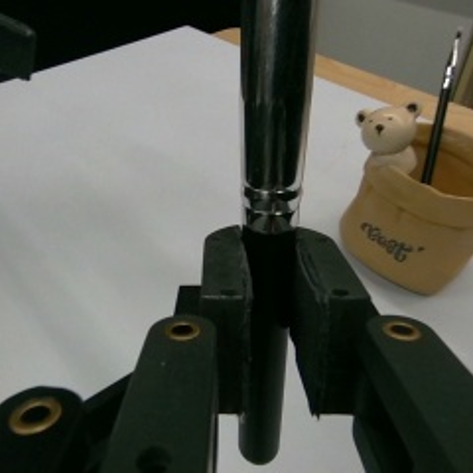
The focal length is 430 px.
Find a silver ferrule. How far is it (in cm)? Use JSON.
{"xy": [294, 38], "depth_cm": 6.5}
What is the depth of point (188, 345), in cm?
6.5
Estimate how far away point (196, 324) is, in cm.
7.0
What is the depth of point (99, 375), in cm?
22.8
